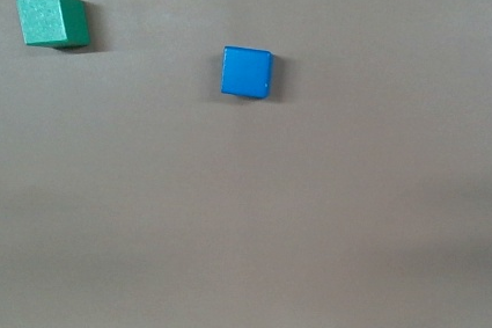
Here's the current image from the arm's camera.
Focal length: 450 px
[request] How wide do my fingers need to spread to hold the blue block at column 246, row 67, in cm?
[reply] 5.3 centimetres.
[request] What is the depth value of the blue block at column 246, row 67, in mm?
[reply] 486 millimetres.
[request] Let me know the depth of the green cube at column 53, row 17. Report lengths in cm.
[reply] 47.7 centimetres.
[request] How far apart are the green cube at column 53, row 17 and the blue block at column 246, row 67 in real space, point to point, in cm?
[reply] 21.2 centimetres.
